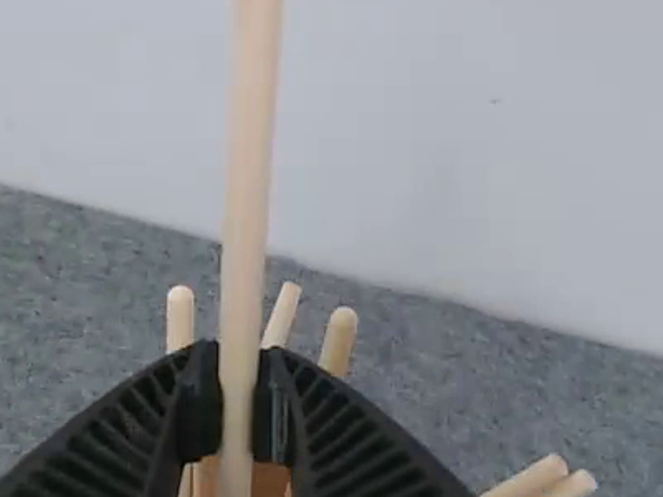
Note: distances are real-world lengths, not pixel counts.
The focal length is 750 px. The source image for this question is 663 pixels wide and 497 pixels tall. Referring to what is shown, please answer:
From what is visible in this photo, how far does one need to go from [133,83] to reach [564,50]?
0.641 ft

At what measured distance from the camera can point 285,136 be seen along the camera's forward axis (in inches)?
14.21

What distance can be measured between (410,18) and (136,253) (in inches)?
7.06

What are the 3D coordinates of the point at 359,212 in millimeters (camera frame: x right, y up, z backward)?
(14, 19, -385)

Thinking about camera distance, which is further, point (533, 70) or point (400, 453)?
point (533, 70)

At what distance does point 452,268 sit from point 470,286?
0.016 metres

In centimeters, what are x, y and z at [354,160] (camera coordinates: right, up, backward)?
(1.1, 4.3, -36.5)

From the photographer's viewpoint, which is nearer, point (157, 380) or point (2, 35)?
point (157, 380)

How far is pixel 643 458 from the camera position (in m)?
0.368

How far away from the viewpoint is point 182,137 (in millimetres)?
369

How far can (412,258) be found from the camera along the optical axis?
40.1 centimetres

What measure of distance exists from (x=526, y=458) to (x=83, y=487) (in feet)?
0.976

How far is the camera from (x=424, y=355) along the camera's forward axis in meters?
0.383

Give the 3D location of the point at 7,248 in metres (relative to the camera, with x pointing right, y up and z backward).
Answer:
(-0.161, 0.000, -0.365)

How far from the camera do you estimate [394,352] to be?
14.97 inches

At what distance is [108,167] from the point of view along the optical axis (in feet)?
1.271

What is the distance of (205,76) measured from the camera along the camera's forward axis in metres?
0.344

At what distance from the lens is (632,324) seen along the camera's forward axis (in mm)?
412

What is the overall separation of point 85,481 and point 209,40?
0.271 meters

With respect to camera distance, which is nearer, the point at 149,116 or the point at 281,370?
the point at 281,370

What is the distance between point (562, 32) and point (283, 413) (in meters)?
0.255
